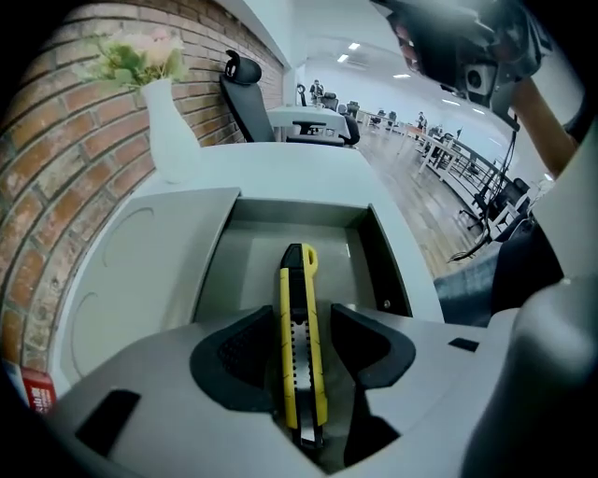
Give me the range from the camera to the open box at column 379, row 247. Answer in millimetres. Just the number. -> 115
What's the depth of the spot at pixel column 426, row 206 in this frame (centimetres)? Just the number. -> 149.6
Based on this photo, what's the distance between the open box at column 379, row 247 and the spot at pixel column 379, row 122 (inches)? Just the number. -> 231.3
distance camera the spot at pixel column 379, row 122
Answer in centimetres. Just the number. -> 359.7
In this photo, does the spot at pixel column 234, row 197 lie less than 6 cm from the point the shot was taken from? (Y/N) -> N
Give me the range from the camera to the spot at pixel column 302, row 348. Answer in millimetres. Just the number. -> 88
